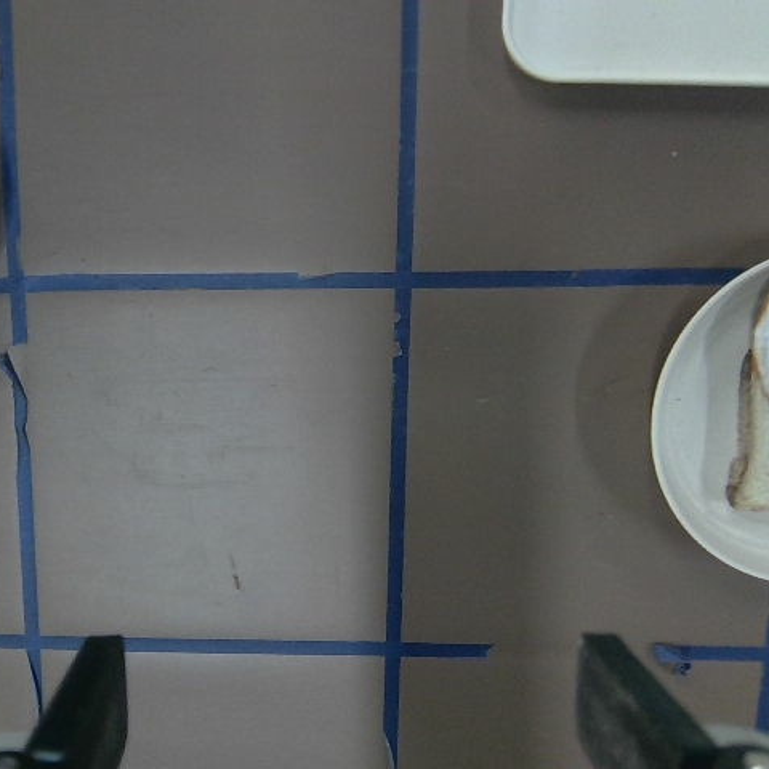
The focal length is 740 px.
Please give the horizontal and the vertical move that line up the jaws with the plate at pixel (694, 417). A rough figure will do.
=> 239 mm right, 4 mm up
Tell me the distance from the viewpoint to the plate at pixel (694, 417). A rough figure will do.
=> 463 mm
